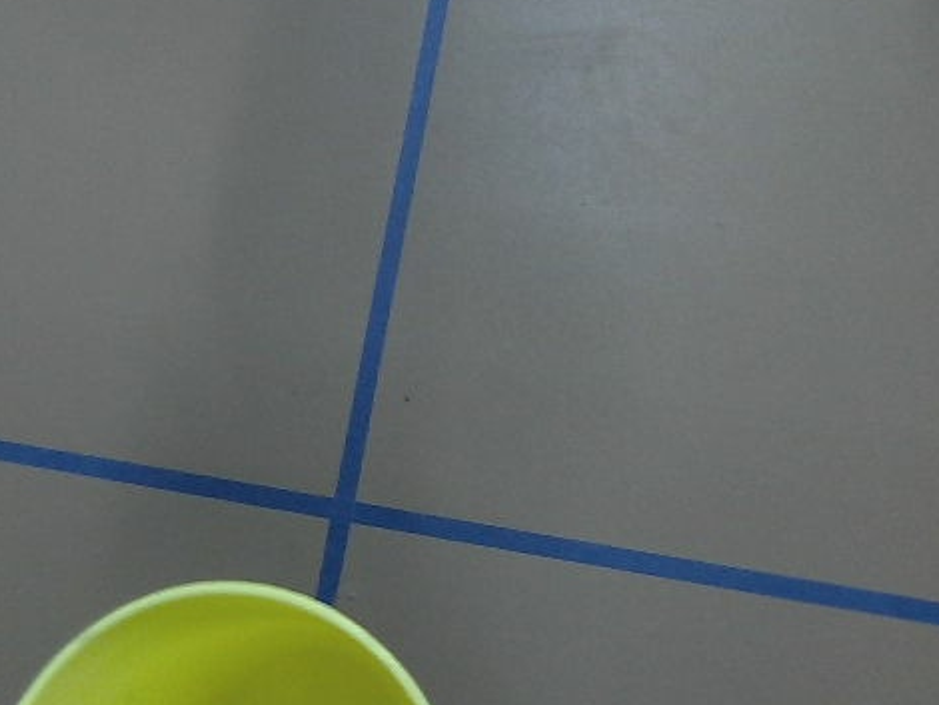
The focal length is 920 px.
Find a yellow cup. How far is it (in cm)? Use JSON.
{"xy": [208, 684], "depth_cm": 20.5}
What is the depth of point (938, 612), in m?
0.415
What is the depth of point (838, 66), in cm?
46.7
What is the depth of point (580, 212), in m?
0.461
